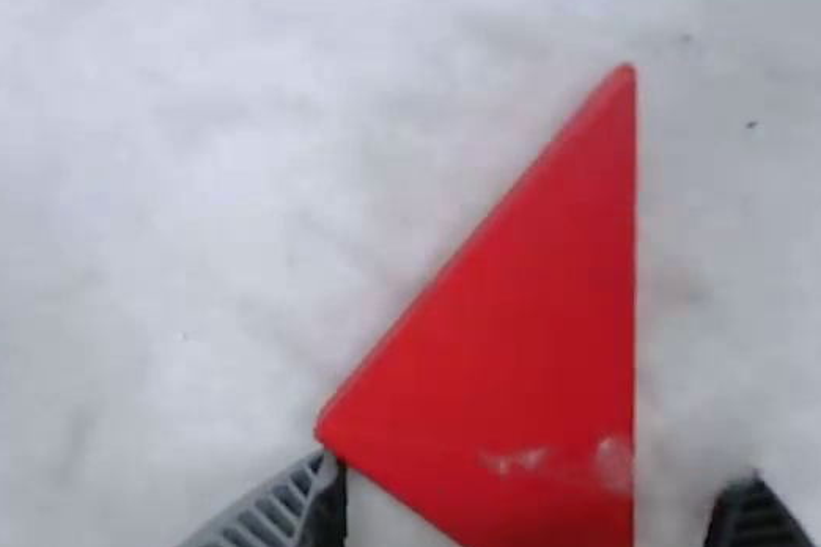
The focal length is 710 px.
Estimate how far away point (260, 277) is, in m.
0.108
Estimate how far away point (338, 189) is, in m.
0.103
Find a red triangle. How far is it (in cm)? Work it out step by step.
Position in the image: (486, 412)
Edges: (364, 362), (633, 363)
Apparent span = √((633 − 364)² + (363 − 362)²) = 269 px
Actual span ≈ 4.0 cm
Distance = focal length × actual span / apparent span = 710 × 4.0 / 269 = 10.6 cm
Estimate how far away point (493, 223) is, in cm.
10.0
